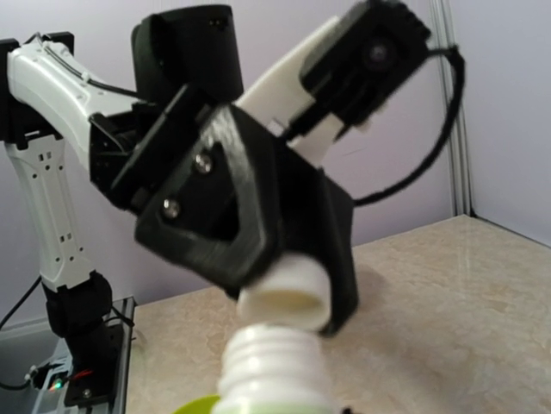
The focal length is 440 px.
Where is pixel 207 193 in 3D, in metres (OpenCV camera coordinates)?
(-0.024, -0.005, 0.167)

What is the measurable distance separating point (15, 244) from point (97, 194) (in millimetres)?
186

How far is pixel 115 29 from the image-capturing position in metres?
0.709

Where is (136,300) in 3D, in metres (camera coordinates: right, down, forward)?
(-0.265, 0.183, 0.835)

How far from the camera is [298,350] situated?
0.292ft

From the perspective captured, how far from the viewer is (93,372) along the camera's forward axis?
57.1 cm

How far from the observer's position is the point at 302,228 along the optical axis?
0.162m

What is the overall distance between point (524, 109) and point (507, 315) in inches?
15.25

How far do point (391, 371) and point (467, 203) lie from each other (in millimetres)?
584

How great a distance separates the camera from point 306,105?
201 millimetres

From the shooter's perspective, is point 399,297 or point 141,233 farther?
point 399,297

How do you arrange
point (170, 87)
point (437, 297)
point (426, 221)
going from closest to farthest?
point (170, 87), point (437, 297), point (426, 221)

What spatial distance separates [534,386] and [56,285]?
56.7 centimetres

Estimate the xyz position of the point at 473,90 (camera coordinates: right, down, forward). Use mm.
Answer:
(413, -238, 835)

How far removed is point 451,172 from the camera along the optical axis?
3.073 ft

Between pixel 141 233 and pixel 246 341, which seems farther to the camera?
pixel 141 233

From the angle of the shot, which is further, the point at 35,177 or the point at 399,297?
the point at 399,297

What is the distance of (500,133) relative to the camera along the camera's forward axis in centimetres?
78.7

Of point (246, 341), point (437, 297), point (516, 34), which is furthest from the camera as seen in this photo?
point (516, 34)

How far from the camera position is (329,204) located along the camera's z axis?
163 millimetres

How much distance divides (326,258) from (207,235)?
0.175ft

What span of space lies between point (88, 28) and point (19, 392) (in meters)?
0.597

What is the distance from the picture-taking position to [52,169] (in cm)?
48.6
